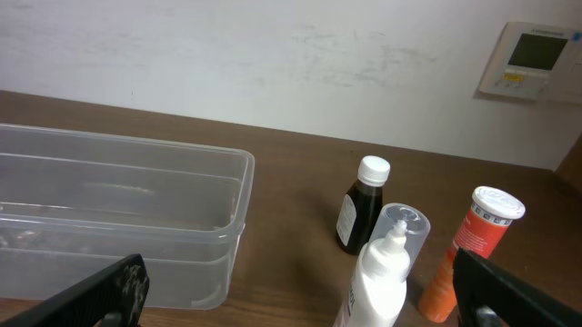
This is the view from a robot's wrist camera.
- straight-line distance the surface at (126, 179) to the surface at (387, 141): 492 millimeters
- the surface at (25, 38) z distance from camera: 573 millimeters
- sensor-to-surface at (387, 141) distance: 621 millimeters
